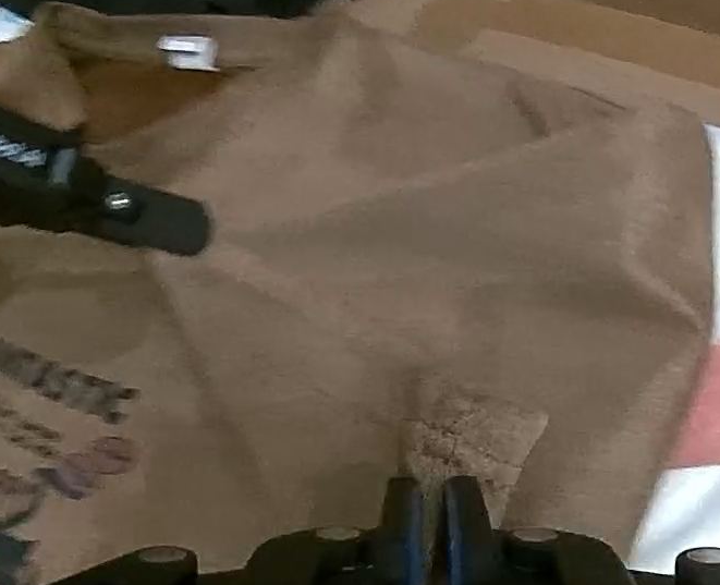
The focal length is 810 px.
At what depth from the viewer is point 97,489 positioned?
0.272 m

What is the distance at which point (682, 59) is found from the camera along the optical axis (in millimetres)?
315

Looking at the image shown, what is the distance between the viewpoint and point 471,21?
0.388 meters

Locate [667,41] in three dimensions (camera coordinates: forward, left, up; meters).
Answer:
(0.325, -0.132, 0.111)

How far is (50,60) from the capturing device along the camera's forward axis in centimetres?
43.0

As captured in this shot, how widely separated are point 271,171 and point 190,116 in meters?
0.053

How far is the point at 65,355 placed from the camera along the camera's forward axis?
12.59 inches

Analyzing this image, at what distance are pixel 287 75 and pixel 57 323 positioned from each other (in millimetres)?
146

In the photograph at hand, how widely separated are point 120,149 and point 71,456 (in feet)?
0.456

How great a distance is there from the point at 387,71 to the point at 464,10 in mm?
92

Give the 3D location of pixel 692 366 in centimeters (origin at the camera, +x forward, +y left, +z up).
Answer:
(20.7, -9.0, -2.0)

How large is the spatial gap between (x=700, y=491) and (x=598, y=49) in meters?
0.218

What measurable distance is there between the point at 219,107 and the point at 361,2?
14.2 cm

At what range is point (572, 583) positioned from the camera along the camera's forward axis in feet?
0.268

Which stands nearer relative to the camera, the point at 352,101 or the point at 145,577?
the point at 145,577

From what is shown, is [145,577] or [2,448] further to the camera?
[2,448]

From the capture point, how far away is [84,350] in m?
0.317

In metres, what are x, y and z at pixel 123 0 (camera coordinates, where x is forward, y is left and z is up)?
(0.426, 0.137, 0.164)

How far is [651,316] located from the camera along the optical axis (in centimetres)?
21.5

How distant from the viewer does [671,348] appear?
0.691 ft
